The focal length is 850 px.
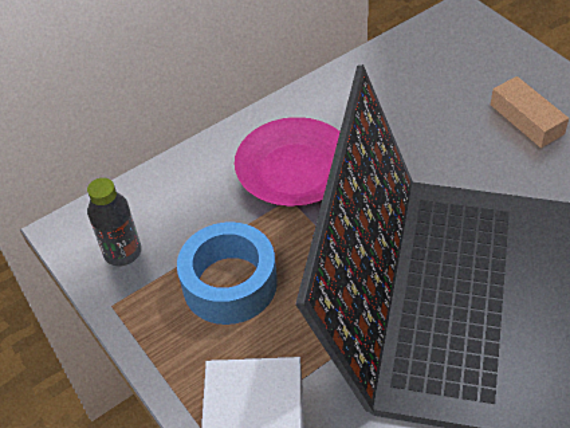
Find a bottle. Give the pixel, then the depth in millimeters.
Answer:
(113,223), 985 millimeters

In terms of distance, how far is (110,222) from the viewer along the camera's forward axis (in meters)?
0.983

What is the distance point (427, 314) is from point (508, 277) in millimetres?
112

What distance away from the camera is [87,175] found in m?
1.460

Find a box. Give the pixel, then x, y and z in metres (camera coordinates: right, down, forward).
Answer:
(529, 112), at (0.327, -0.137, 1.126)

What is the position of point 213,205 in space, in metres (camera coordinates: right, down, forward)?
(-0.091, -0.010, 1.098)

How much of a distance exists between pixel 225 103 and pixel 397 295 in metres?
0.690

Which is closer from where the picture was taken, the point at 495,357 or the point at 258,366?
the point at 258,366

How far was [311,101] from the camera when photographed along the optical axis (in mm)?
1209

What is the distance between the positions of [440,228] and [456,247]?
3.3 cm

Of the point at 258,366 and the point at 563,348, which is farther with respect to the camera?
the point at 563,348

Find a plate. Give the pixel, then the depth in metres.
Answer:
(287,160), 1.133 metres

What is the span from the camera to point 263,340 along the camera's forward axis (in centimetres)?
96.7

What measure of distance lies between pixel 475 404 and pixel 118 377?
1.171 metres

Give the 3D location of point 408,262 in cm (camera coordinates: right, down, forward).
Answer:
(14.7, 5.7, 100.9)

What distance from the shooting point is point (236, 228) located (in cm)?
100.9

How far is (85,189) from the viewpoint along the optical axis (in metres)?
1.478

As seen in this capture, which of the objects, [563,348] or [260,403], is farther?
[563,348]

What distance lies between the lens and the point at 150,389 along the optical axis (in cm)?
94.0

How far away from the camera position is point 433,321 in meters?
0.956
